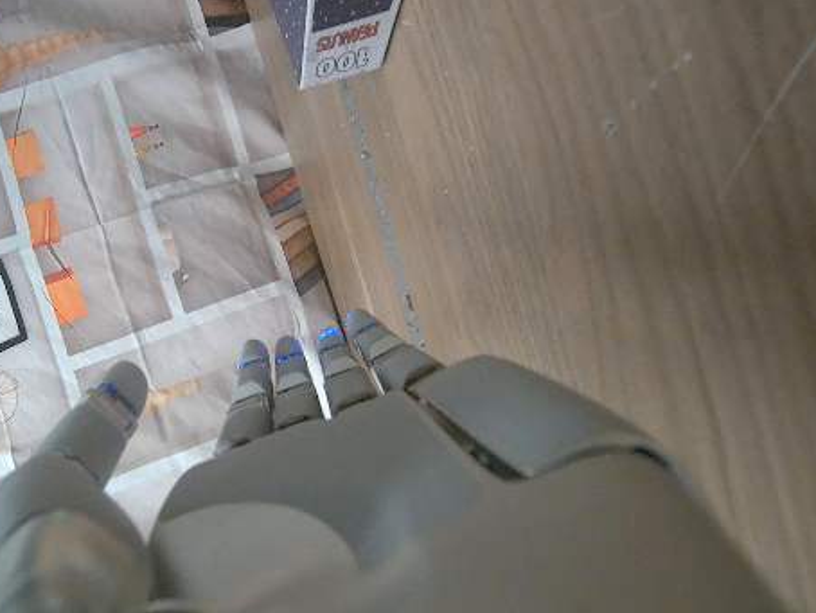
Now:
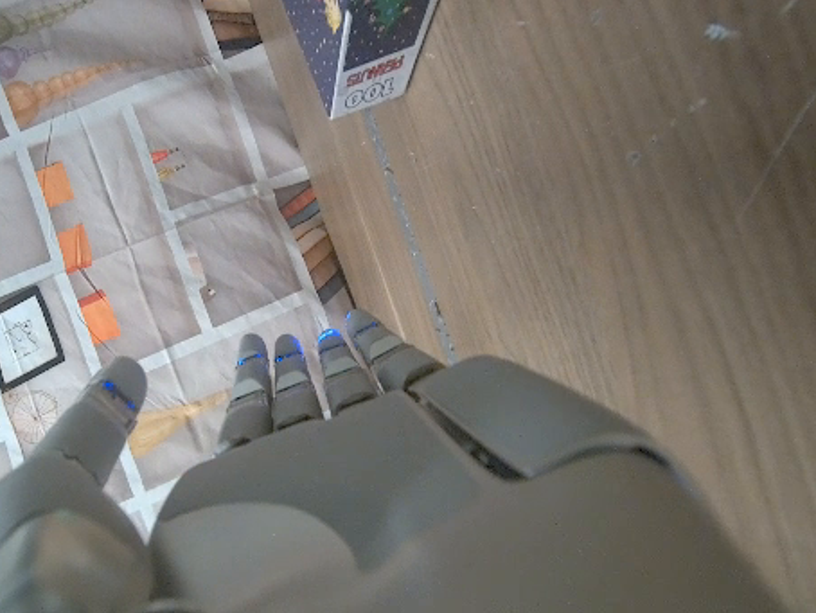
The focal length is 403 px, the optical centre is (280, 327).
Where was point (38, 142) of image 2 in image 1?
[9, 109]
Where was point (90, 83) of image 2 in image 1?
[67, 51]
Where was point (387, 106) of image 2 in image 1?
[363, 81]
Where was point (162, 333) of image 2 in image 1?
[131, 316]
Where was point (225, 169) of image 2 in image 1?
[206, 151]
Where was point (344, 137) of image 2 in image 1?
[323, 117]
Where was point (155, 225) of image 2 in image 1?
[129, 204]
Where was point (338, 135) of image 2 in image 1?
[318, 115]
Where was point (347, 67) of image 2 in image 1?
[316, 27]
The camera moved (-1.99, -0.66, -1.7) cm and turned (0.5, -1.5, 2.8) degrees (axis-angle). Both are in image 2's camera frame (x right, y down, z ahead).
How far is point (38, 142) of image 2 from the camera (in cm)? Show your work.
Match in image 1: (9, 109)
Lens distortion: small, but non-square pixels can throw off triangulation
Depth ≈ 57.2 cm
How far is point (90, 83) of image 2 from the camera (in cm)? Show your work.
Match in image 1: (67, 51)
Lens distortion: small, but non-square pixels can throw off triangulation
Depth ≈ 57.4 cm
